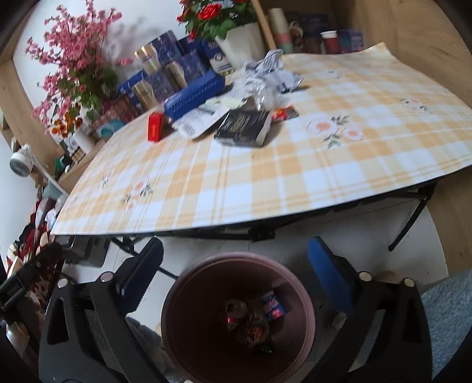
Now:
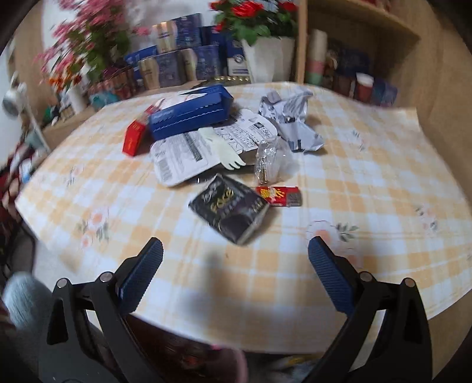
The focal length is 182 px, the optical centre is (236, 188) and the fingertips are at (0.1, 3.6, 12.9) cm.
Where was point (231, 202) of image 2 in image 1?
[244, 121]
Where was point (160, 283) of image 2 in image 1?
[204, 194]
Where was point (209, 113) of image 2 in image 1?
[211, 86]
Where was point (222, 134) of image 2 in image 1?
[225, 97]
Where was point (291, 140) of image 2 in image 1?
[277, 84]
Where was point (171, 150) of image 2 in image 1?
[189, 117]
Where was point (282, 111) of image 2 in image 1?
[263, 69]
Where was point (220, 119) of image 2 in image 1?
[220, 89]
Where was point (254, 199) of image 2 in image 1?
[259, 113]
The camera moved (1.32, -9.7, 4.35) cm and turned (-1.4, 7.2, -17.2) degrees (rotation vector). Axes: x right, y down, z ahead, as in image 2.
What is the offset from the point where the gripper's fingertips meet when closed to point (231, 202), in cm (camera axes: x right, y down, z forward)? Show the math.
In image 1: (244, 121)
Lens distortion: small
Without the rotation = (244, 121) rotated by (1.4, -7.2, 17.2) degrees = (242, 118)
Disparity in y = 118 - 202 = -84 px
Pixels from centre = 118 - 188 = -70 px
Depth = (focal length * move down - pixels from centre * move ahead) / disparity = (182 * (-9.7) - (-70) * 4.35) / (-84) = (-1765.4 - (-304.5)) / (-84) = -1460.9 / (-84) = 17.4 cm
Right of the camera = (x - centre x) * depth / focal length = (231 - 236) * 17.4 / 182 = -0.5 cm
Down from the camera = (y - centre y) * depth / focal length = (202 - 188) * 17.4 / 182 = 1.3 cm
Offset = (right, down, depth) - fingertips = (-0.5, 1.3, 17.4) - (0.1, 3.6, 12.9) = (-0.6, -2.3, 4.5) cm
If I closed now, would that point be between the fingertips? no
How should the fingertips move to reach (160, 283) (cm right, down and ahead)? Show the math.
In image 1: (204, 194)
Lens distortion: too large to triangulate
Depth by eye ~ 13.6 cm
Right of the camera ~ -6.8 cm
Down from the camera ~ 8.5 cm
Offset = (right, down, depth) - fingertips = (-6.8, 8.5, 13.6) - (0.1, 3.6, 12.9) = (-6.9, 4.9, 0.7) cm
If I closed now, would that point be between the fingertips? no
